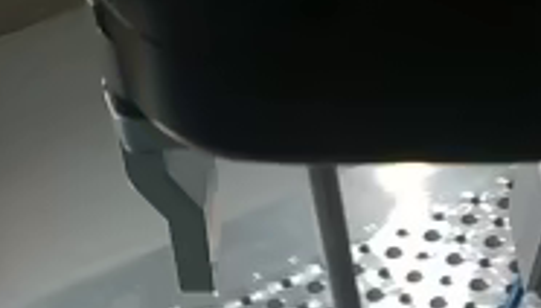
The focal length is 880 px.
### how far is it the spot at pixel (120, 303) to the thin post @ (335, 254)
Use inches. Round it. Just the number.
5

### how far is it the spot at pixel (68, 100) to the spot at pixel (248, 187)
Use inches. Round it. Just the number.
25

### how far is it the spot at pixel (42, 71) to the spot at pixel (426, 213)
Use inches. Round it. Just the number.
75

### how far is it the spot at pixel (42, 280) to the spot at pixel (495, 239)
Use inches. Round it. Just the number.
49

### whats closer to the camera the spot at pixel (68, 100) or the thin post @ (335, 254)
thin post @ (335, 254)

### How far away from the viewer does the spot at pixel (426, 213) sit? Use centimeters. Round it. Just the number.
42

